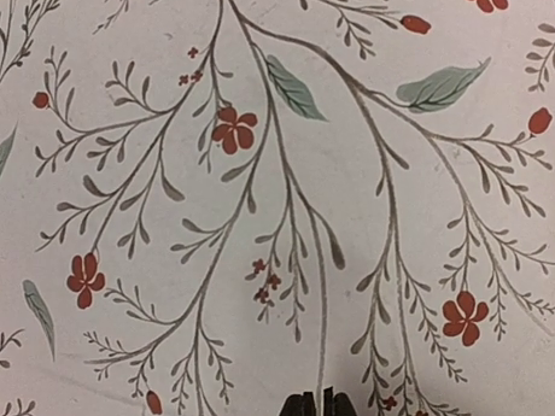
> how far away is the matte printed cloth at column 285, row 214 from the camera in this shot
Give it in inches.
4.7 inches
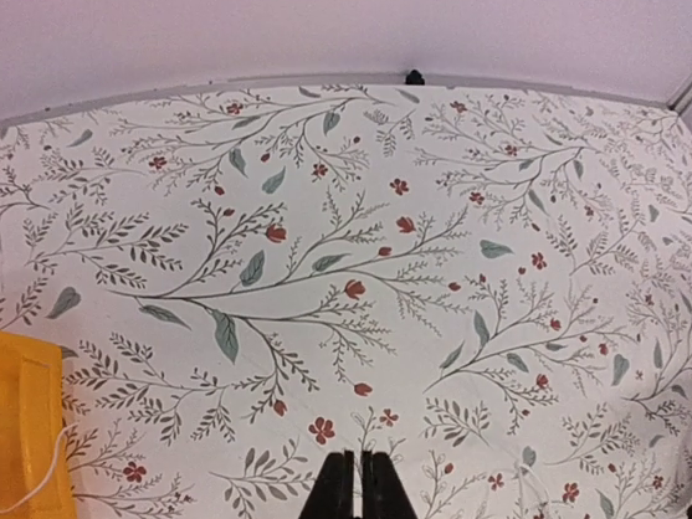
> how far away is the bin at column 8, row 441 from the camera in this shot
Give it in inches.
8.3 inches
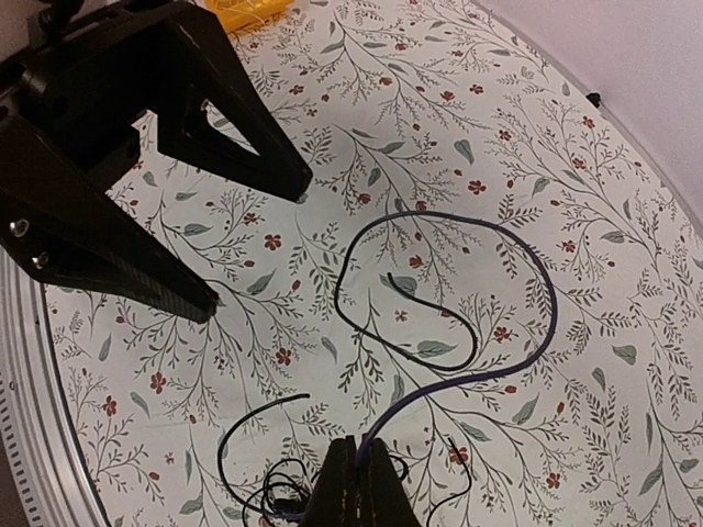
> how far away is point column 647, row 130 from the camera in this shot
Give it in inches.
13.9 inches
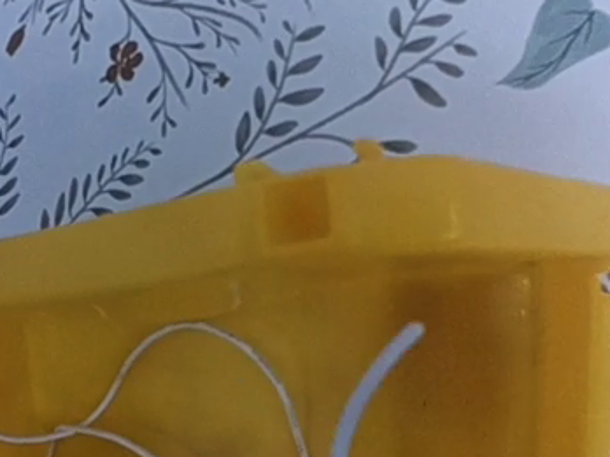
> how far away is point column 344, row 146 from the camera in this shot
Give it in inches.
5.6 inches
